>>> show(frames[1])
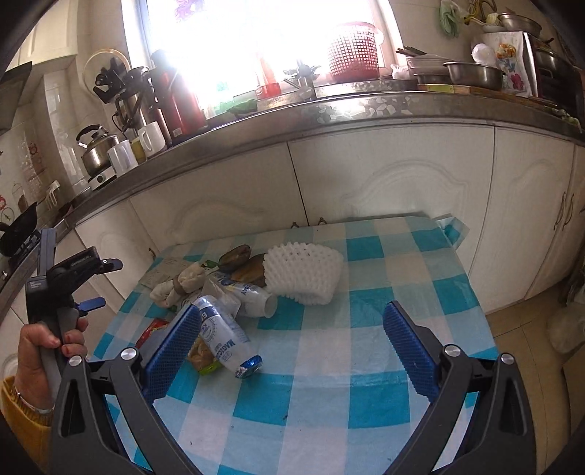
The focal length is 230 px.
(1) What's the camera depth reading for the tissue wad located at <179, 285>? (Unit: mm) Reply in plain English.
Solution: 297mm, roughly.
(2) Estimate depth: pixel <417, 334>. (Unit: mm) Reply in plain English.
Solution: Somewhere near 79mm.
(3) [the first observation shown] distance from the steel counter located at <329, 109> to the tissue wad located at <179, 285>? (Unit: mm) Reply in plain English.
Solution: I get 336mm.
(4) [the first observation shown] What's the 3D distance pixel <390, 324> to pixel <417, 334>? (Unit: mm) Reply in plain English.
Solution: My estimate is 24mm.
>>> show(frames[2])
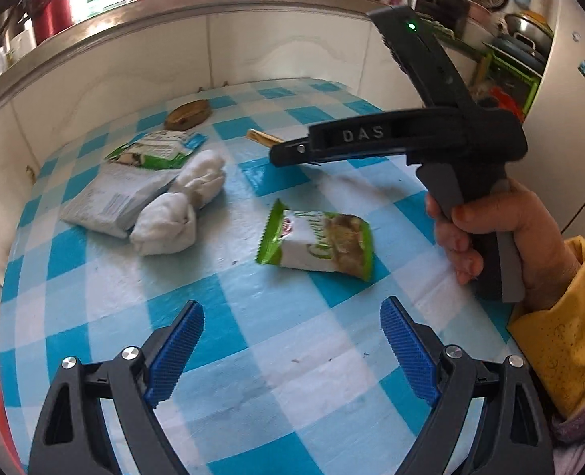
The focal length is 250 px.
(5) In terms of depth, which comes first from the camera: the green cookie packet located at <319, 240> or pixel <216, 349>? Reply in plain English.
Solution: I'd say pixel <216, 349>.
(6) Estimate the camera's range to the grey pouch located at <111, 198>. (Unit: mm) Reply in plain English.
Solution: Looks like 173mm.
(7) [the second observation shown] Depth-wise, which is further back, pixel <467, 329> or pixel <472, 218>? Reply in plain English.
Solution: That would be pixel <467, 329>.
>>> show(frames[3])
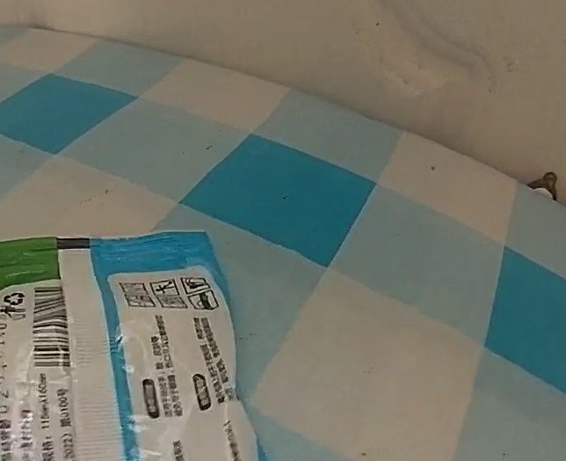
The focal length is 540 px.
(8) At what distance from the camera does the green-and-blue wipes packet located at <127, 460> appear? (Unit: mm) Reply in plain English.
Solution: About 100mm from the camera.
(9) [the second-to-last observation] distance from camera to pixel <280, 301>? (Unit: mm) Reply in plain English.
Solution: Pixel <280, 301> sits about 153mm away.
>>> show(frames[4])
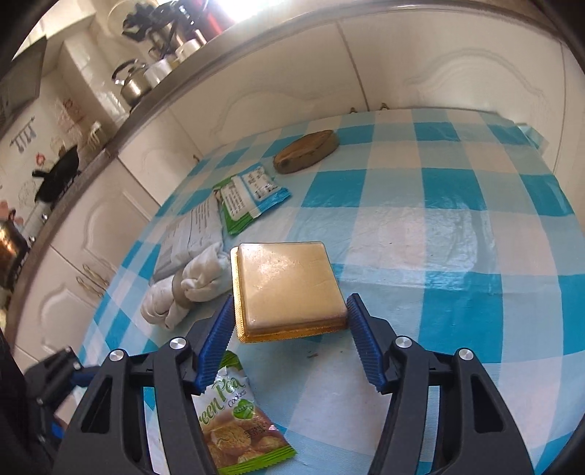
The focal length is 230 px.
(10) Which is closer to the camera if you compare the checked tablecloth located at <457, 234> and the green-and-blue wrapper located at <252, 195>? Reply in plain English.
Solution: The checked tablecloth, I think.
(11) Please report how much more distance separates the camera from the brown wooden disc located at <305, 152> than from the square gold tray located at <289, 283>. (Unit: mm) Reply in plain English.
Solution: It's 127mm farther away.
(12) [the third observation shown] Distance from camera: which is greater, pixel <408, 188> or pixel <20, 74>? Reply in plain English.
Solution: It would be pixel <20, 74>.
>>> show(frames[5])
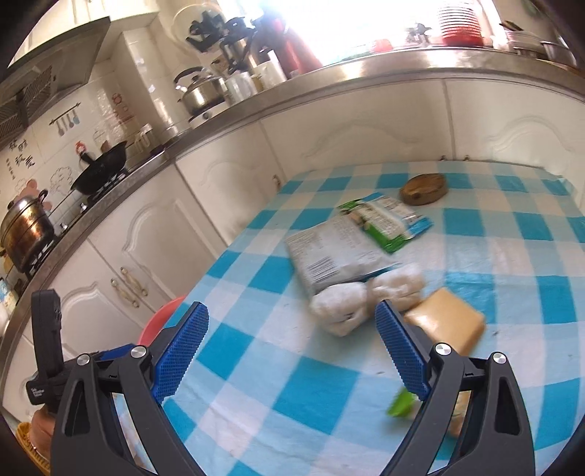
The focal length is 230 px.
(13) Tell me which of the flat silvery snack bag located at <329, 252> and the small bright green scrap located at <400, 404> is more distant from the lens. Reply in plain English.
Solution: The flat silvery snack bag is deeper.
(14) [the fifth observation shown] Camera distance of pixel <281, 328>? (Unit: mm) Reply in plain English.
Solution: 211mm or so.
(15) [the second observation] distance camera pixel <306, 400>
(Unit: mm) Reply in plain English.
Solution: 115mm from the camera.
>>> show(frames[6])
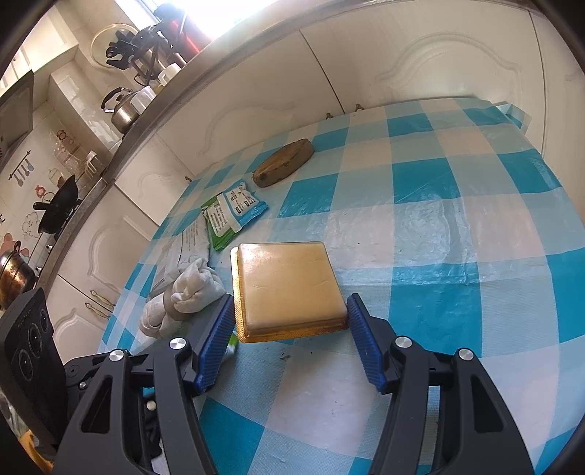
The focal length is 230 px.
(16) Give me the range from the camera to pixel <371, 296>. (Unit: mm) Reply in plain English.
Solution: 127mm, roughly.
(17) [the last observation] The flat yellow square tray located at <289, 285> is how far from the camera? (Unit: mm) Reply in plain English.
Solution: About 119mm.
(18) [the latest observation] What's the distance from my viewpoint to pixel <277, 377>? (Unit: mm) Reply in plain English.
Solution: 120mm, roughly.
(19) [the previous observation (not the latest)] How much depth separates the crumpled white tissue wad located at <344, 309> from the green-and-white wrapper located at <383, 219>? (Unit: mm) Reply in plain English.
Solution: That's about 98mm.
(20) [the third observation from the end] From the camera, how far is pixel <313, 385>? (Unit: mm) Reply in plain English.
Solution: Around 109mm.
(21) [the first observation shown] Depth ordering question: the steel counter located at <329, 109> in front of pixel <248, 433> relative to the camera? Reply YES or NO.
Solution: NO.
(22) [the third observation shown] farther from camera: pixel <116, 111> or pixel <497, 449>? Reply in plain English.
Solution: I'd go with pixel <116, 111>.
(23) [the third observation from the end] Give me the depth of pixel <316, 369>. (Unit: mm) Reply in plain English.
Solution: 115mm, roughly.
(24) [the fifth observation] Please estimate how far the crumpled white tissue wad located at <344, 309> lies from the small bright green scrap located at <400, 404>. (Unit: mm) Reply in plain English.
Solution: My estimate is 85mm.
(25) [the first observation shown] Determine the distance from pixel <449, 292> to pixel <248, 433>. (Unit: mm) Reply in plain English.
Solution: Roughly 272mm in a straight line.
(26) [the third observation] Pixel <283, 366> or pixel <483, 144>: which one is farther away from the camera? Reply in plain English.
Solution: Probably pixel <483, 144>.
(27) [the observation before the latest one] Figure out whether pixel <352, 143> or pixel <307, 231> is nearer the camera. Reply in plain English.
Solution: Pixel <307, 231> is nearer the lens.
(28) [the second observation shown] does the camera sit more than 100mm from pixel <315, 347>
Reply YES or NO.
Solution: YES.
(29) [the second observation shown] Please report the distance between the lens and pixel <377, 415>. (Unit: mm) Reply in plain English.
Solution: 109mm, roughly.
